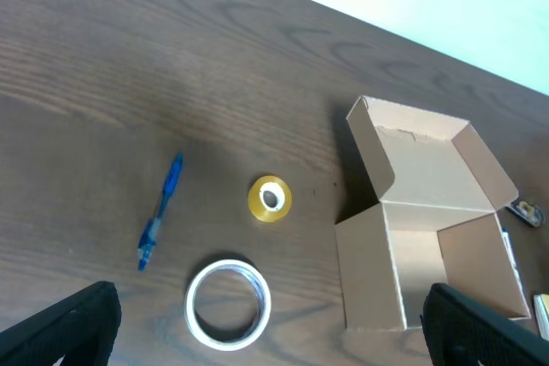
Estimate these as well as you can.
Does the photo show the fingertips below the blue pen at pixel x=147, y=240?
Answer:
yes
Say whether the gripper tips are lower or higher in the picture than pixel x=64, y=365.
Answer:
higher
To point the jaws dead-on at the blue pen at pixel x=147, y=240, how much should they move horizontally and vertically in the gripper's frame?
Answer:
left 12.8cm, down 13.7cm
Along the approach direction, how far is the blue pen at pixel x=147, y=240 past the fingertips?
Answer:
21.8cm
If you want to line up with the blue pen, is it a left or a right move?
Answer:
left
